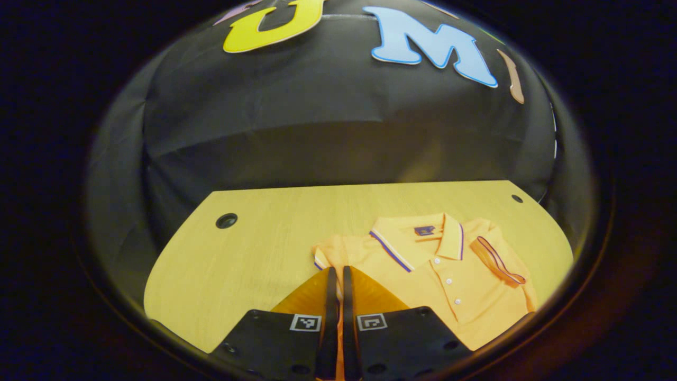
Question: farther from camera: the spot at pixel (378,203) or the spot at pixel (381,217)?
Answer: The spot at pixel (378,203)

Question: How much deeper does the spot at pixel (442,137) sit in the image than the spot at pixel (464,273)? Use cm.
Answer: 19.6 cm

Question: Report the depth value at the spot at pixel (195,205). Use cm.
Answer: 50.2 cm

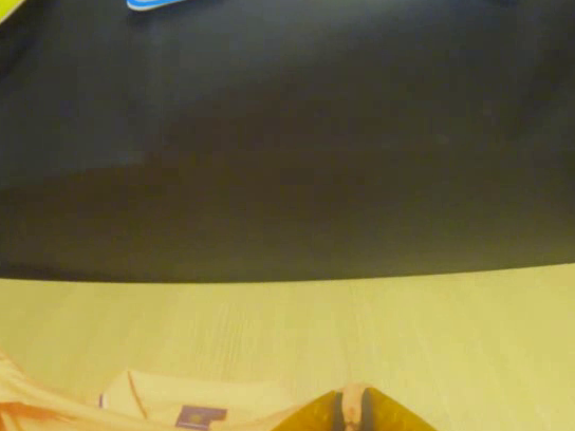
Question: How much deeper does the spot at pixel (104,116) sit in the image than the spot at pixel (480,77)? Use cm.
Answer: 4.3 cm

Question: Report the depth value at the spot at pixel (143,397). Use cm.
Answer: 22.7 cm

